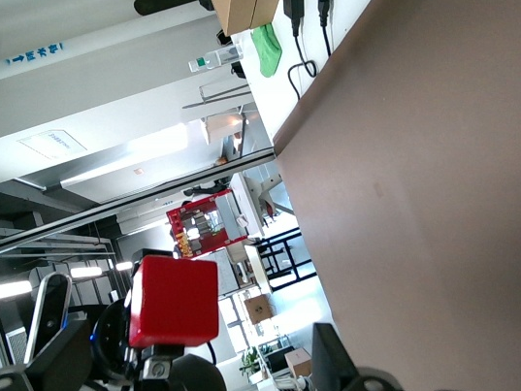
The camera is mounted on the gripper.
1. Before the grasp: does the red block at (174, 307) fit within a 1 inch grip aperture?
Nope
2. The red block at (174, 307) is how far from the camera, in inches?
8.0 inches
